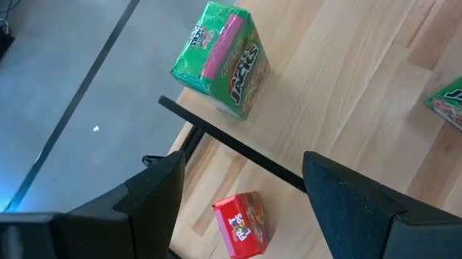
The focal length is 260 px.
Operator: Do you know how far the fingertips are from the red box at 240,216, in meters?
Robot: 0.222 m
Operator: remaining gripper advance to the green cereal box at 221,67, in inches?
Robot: 4.2 in
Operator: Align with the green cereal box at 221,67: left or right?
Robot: left
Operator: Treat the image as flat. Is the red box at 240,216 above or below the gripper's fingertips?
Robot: below
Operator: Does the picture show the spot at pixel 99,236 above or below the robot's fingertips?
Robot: below
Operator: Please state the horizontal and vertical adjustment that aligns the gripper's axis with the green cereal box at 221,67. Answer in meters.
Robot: left by 0.013 m, up by 0.025 m
